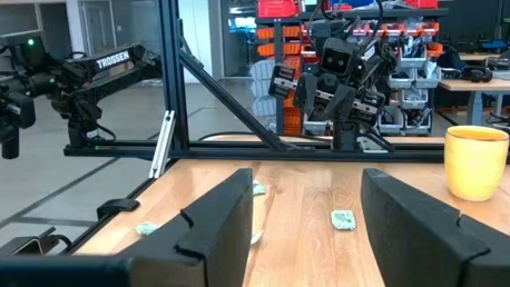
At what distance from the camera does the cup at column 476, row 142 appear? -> 52.3 cm.
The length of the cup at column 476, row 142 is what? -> 11.8 cm.
